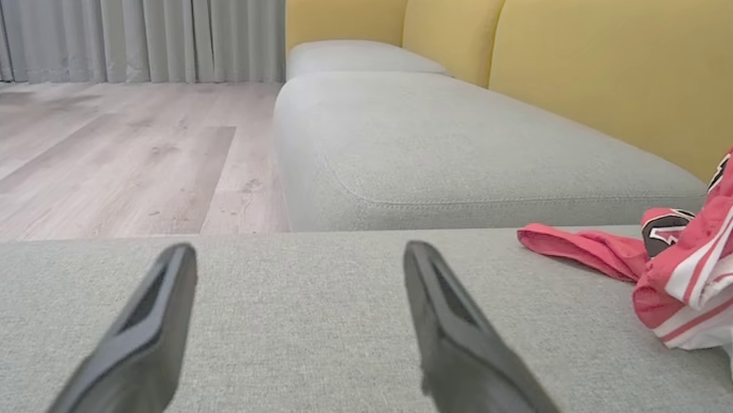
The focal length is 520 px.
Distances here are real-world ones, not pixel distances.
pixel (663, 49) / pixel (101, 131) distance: 2105mm
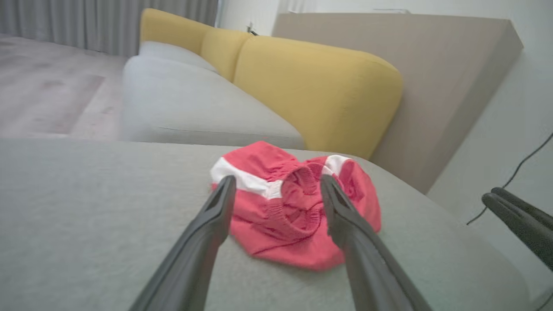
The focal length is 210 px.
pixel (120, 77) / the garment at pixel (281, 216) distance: 2445mm
